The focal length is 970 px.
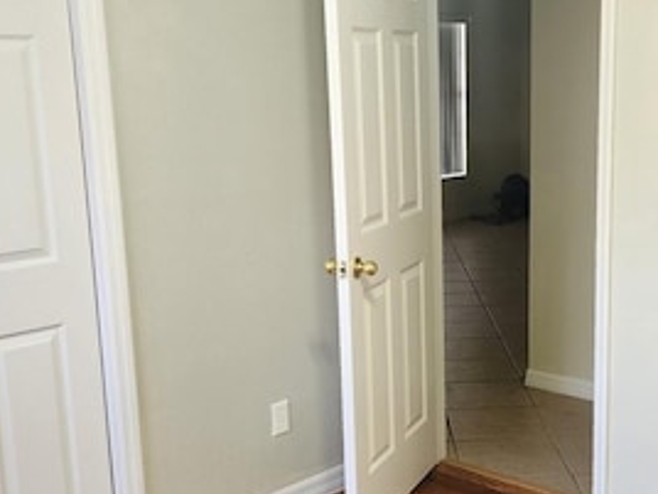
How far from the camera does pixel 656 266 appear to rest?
9.08 feet

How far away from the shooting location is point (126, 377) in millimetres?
2806

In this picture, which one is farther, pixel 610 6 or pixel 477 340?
pixel 477 340

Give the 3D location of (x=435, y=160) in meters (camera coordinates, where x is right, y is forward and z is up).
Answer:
(0.38, 3.42, 0.30)

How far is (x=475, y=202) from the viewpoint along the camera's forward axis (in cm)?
955

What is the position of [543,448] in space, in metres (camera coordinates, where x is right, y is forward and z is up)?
(0.84, 3.69, -0.79)

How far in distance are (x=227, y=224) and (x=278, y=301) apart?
324mm

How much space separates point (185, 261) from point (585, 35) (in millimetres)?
2043

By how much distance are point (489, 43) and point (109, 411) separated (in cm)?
695

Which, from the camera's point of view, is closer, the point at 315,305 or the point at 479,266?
the point at 315,305

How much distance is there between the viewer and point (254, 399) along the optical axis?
3163 millimetres

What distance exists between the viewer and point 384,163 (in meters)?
3.02

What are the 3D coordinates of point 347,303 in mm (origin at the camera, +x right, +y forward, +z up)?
(57, 2816, -165)

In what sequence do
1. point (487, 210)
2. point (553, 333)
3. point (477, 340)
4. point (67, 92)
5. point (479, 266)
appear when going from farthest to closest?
point (487, 210) → point (479, 266) → point (477, 340) → point (553, 333) → point (67, 92)

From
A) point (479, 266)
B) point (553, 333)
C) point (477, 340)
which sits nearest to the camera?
point (553, 333)

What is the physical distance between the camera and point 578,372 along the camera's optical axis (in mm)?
4289

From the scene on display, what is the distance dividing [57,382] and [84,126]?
2.26ft

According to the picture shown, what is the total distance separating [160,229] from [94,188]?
235 millimetres

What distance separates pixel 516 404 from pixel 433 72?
5.32 ft

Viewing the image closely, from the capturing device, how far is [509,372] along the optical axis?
15.4ft

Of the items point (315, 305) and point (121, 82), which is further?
point (315, 305)

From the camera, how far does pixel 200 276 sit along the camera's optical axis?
2975 millimetres

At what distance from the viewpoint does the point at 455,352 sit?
509cm
